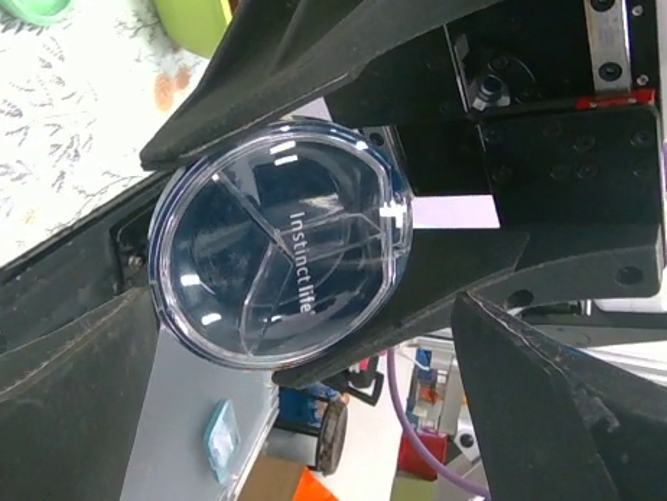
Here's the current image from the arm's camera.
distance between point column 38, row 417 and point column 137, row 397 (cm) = 4.8
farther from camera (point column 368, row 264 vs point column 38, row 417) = point column 368, row 264
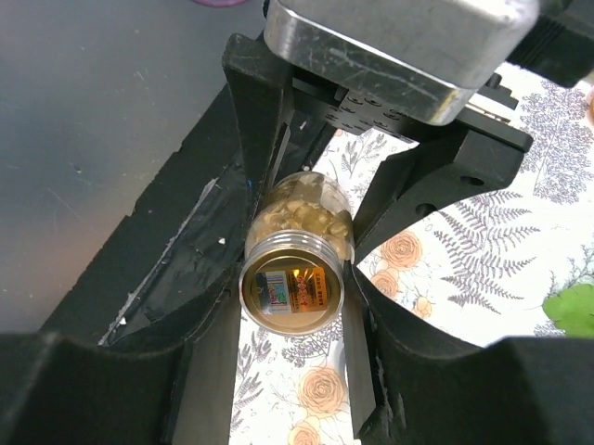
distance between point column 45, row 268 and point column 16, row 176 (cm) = 10.7
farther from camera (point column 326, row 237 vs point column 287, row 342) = point column 287, row 342
